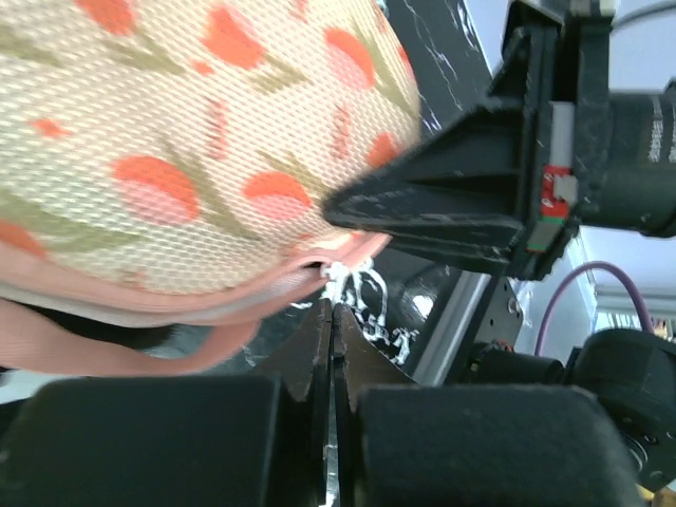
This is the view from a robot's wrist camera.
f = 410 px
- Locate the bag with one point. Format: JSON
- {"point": [190, 137]}
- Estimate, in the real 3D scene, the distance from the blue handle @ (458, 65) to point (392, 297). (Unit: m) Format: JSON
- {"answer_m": null}
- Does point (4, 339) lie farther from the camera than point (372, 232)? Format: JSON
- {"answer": false}
